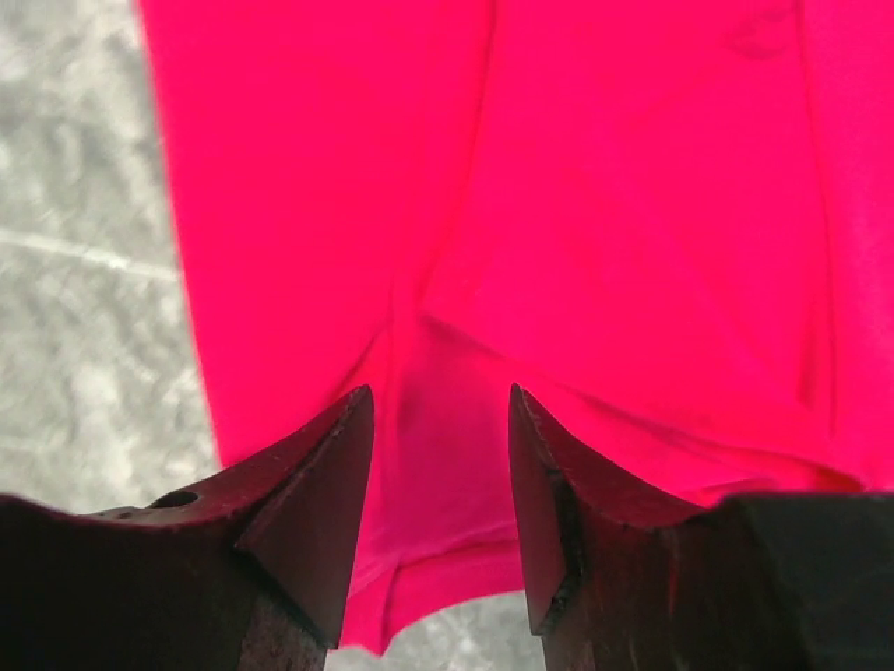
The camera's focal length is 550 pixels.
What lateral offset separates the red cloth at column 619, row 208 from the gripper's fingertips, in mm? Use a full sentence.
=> The side-to-side move that centers the gripper on the red cloth at column 619, row 208 is 57 mm to the right.
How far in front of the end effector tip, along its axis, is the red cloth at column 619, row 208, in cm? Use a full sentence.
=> The along-axis distance from the fingertips to the red cloth at column 619, row 208 works out to 6.4 cm.
